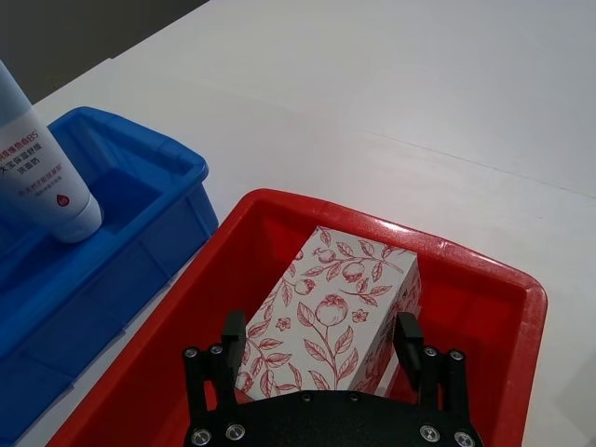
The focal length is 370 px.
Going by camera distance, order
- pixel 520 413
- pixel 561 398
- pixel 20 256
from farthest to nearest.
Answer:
1. pixel 20 256
2. pixel 561 398
3. pixel 520 413

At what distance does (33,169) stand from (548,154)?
45.3 cm

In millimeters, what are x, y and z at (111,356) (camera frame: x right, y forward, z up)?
(-145, 280, -101)

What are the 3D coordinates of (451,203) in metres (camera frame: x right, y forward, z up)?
(0.135, 0.326, 0.020)

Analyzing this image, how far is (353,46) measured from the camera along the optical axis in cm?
49.1

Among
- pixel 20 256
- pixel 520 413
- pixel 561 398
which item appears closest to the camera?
pixel 520 413

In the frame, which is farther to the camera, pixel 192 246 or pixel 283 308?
pixel 192 246

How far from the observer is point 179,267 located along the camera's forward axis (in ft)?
1.026

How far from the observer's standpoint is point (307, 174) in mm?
369

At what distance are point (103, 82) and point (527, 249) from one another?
58.0cm

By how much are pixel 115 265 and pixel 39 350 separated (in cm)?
6.8

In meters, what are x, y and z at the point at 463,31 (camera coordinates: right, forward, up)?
(0.217, 0.480, 0.258)

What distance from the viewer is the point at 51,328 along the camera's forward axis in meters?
0.232

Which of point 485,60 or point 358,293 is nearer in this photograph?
point 358,293

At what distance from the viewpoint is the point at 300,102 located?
43.9 centimetres

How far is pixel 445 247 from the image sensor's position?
202 mm

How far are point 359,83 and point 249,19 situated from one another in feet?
0.841

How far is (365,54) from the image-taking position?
476 mm

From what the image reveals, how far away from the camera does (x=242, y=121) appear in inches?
17.17

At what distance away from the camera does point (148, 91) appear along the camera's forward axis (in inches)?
19.85

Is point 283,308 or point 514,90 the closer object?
point 283,308

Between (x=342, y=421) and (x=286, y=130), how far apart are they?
0.350 metres

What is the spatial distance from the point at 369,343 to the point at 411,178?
21.9 centimetres
